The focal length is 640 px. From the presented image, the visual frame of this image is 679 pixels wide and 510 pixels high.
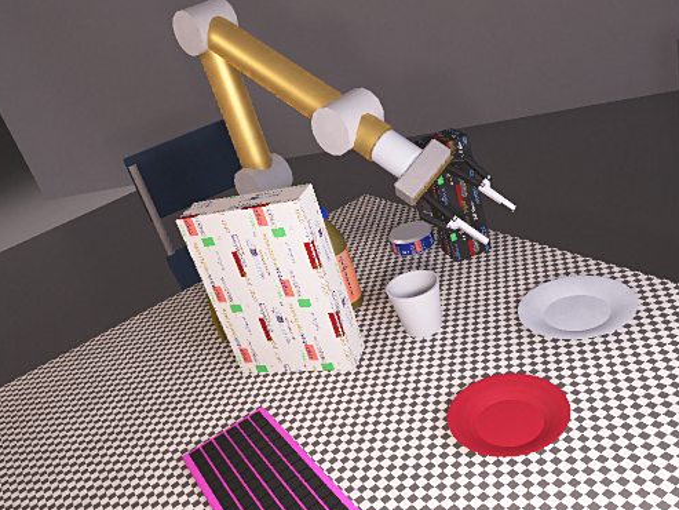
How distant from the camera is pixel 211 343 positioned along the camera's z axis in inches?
44.69

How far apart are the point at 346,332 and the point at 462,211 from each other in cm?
32.4

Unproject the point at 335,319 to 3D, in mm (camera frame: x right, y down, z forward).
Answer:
(-6, 91, 909)

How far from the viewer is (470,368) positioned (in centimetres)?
87.7

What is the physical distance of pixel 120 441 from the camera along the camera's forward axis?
3.129 feet

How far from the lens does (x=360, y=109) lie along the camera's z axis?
3.280 ft

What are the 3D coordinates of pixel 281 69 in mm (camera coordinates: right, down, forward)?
(-96, -306, 1058)

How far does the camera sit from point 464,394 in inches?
31.78

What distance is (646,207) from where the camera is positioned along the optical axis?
2.623 m

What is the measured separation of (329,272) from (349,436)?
0.735 ft

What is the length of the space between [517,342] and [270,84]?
0.571 m

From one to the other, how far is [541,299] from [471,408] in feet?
0.796

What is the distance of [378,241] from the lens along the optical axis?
1307 millimetres

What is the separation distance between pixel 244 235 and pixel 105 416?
408 mm

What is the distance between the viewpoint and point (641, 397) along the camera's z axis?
2.452 feet

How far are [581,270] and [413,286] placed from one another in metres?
0.262

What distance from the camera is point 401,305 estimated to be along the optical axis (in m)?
0.943

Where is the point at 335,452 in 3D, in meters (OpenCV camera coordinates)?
(-0.005, 0.249, 0.806)
